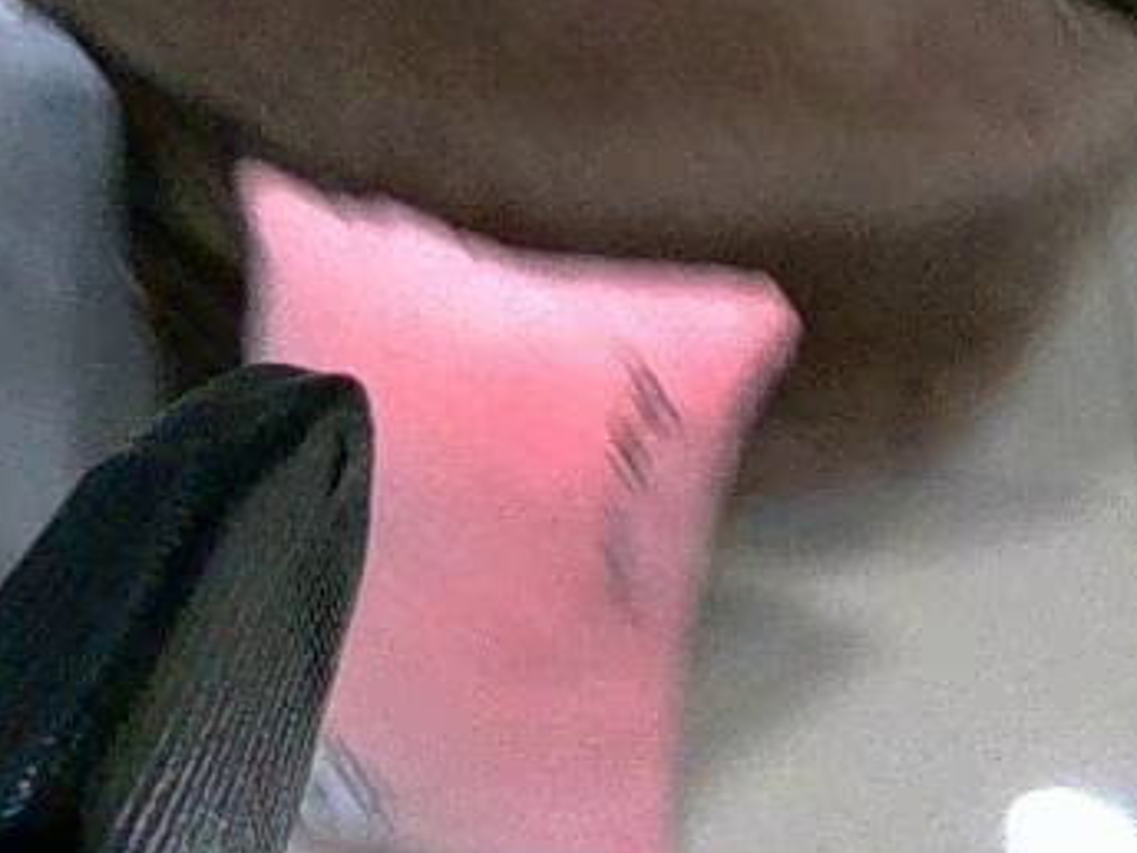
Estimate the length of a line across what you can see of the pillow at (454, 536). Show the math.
Physical size ≈ 34.6 cm
Endpoints: (385, 845), (519, 252)
Size in pixels = √((519 − 385)² + (845 − 252)²) = 608 px
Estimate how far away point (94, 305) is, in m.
0.818
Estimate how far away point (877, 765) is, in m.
0.863
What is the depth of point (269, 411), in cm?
8.8
